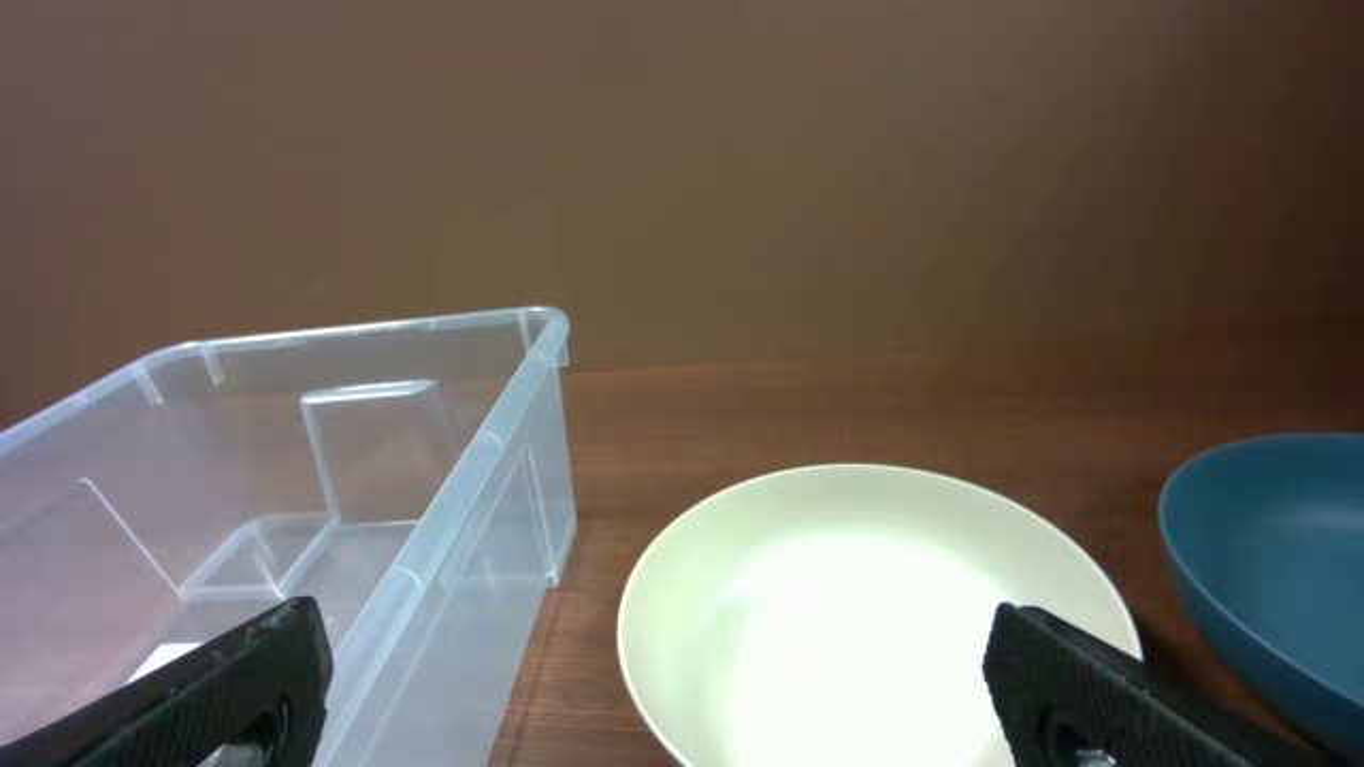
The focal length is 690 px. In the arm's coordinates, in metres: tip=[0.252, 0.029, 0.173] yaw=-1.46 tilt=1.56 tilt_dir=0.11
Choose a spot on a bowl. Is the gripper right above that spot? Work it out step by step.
Bowl: at (817, 589)
Spot straight below the gripper: below the picture
Gap right in the picture ≈ 0.050 m
Gap up in the picture ≈ 0.205 m
Picture right, in the arm's axes = (cos(yaw), sin(yaw)) = (cos(-1.46), sin(-1.46)) = (0.111, -0.994)
Picture up, in the arm's axes = (-sin(yaw), cos(yaw)) = (0.994, 0.111)
Move = gap right * picture right + gap up * picture up = 0.050 * (0.111, -0.994) + 0.205 * (0.994, 0.111) = (0.209, -0.027) m
New position = tip + move = (0.252, 0.029) + (0.209, -0.027) = (0.461, 0.002) m
Length of the move = sqrt(0.209^2 + (-0.027)^2) = 0.211 m
Lined up (within 0.02 m)? 0.211 >= 0.02, so no
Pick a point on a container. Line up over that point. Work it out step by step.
Container: at (329, 465)
Spot straight below the gripper: below the picture
Gap right in the picture ≈ -0.246 m
Gap up in the picture ≈ 0.311 m
Picture right, in the arm's axes = (cos(yaw), sin(yaw)) = (cos(-1.46), sin(-1.46)) = (0.111, -0.994)
Picture up, in the arm's axes = (-sin(yaw), cos(yaw)) = (0.994, 0.111)
Move = gap right * picture right + gap up * picture up = -0.246 * (0.111, -0.994) + 0.311 * (0.994, 0.111) = (0.282, 0.279) m
New position = tip + move = (0.252, 0.029) + (0.282, 0.279) = (0.534, 0.308) m
Length of the move = sqrt(0.282^2 + 0.279^2) = 0.397 m
Lined up already (within 0.02 m)? 0.397 >= 0.02, so no
